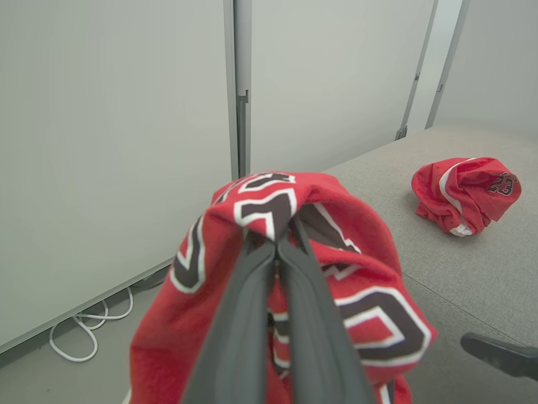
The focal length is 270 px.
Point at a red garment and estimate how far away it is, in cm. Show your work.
Location: (465, 188)
Edge pixels: (462, 158), (473, 233)
Span in the image = √((473 - 462)² + (233 - 158)²) = 76 px
True span ≈ 11.6 cm
Depth = focal length × true span / span in the image = 270 × 11.6 / 76 = 41.2 cm
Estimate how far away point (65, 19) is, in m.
0.422
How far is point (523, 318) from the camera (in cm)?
33.7
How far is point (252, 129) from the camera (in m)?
0.796
